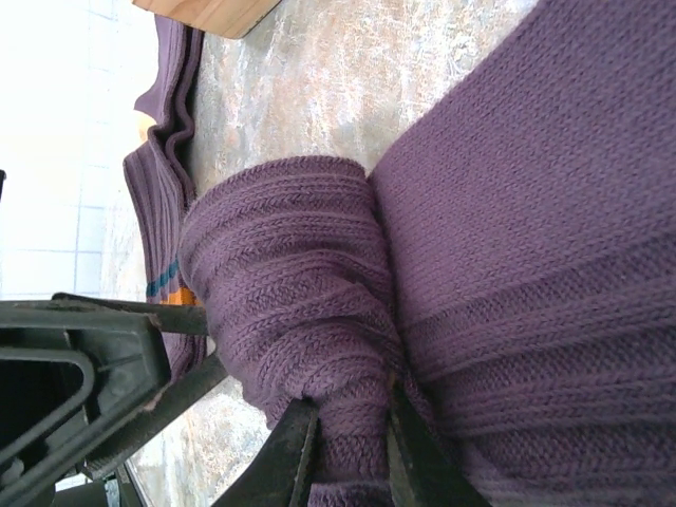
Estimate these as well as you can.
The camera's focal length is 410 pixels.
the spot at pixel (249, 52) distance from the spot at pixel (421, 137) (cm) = 13.4
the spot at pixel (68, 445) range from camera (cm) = 7.8
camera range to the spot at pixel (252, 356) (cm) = 8.7
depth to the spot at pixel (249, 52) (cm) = 19.5
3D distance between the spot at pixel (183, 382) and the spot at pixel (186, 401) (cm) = 0.7
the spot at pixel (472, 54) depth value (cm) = 9.4
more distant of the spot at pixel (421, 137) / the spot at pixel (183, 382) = spot at pixel (183, 382)
